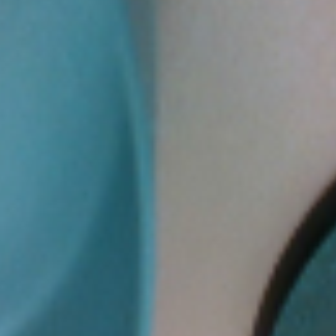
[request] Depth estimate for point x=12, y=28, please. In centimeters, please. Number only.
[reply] 13.3
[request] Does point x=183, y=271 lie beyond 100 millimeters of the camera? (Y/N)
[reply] Y.
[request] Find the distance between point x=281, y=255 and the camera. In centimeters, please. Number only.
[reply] 15.8
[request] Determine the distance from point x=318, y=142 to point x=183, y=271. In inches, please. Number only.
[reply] 1.6
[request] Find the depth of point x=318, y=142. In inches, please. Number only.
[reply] 5.8
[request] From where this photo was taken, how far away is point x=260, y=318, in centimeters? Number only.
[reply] 16.4
